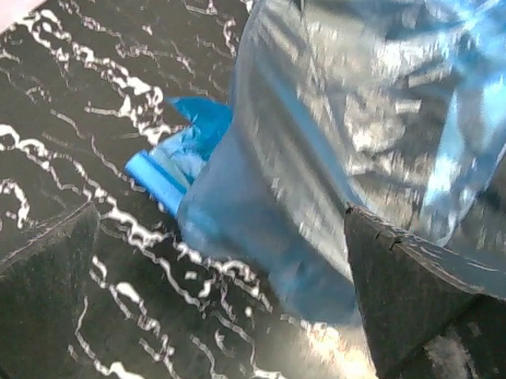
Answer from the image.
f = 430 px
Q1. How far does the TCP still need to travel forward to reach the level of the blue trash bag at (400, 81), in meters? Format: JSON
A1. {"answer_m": 0.088}

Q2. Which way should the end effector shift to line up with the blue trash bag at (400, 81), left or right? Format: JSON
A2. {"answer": "right"}

